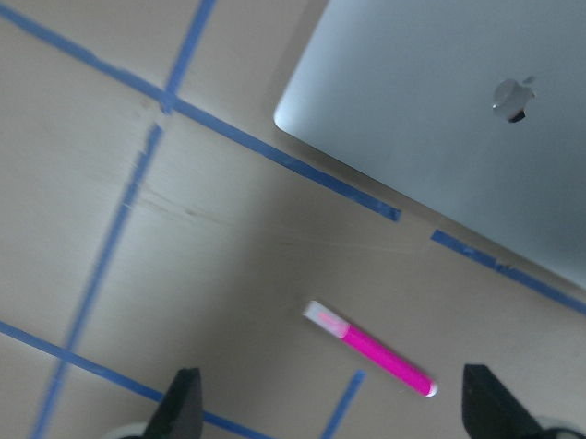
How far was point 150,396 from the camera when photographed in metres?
0.386

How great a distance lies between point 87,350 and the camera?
0.379 metres

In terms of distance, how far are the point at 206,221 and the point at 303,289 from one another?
0.100m

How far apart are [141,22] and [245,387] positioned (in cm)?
31.6

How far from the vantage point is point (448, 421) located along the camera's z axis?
39.1 cm

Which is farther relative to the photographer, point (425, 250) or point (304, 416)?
point (304, 416)

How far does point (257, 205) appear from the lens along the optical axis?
0.353 meters

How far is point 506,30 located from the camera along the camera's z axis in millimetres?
320

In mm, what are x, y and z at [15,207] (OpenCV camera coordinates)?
(-230, -10, 355)

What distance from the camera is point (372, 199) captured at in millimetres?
352

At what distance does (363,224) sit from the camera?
1.167 ft

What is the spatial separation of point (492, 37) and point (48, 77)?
34.2cm

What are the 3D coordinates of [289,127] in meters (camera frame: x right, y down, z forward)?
(-0.003, -0.071, 0.332)

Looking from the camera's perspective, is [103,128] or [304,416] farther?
[304,416]

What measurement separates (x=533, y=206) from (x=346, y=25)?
207 millimetres

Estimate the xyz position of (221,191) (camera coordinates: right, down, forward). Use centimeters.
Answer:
(-5.8, -2.3, 35.1)

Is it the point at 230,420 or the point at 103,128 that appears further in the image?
the point at 230,420

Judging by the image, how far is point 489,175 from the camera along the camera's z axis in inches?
13.42

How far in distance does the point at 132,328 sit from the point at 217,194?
5.60 inches

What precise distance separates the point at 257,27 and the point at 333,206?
15.1cm

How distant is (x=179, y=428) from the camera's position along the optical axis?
0.118 m
